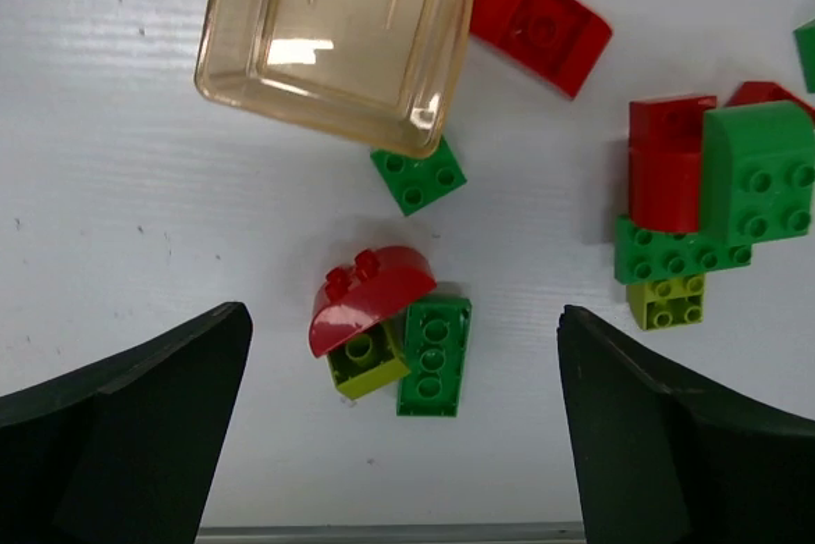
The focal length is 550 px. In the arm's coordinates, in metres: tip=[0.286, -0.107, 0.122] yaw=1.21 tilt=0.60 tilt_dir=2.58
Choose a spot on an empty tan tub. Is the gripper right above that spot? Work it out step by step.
Empty tan tub: pixel (338, 22)
Where the gripper would land: (370, 223)
Gap right in the image ≈ -0.013 m
Gap up in the image ≈ 0.087 m
Image right, in the arm's axes = (cos(yaw), sin(yaw)) = (cos(1.21), sin(1.21)) = (0.353, 0.936)
Image up, in the arm's axes = (-sin(yaw), cos(yaw)) = (-0.936, 0.353)
Move = gap right * image right + gap up * image up = -0.013 * (0.353, 0.936) + 0.087 * (-0.936, 0.353) = (-0.086, 0.019) m
New position = tip + move = (0.286, -0.107) + (-0.086, 0.019) = (0.200, -0.088) m
Distance to move = sqrt((-0.086)^2 + 0.019^2) = 0.088 m
Lined up (within 0.02 m)? 0.088 >= 0.02, so no
